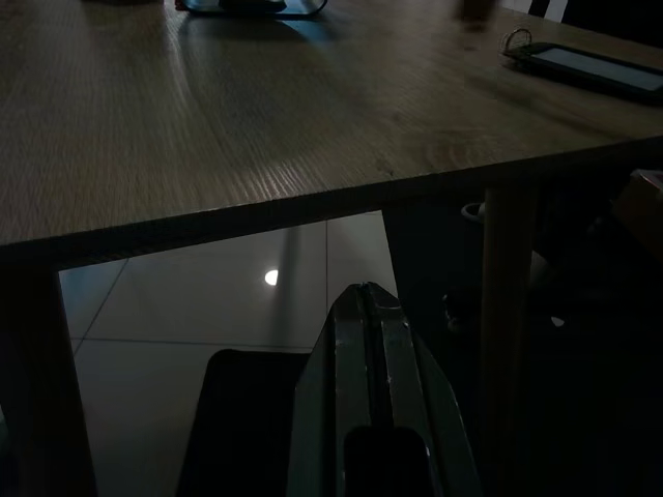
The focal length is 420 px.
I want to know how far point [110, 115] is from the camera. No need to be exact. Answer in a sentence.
Relative to the camera, point [110, 115] sits at a depth of 23 centimeters.

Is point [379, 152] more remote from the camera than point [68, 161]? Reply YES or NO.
YES

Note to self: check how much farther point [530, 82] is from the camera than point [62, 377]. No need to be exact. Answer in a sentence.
The range offset of point [530, 82] beyond point [62, 377] is 5 centimeters.

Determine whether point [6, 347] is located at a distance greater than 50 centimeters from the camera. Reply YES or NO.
NO

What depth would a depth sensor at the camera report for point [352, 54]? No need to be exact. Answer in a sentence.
Looking through the camera, point [352, 54] is about 37 centimeters away.

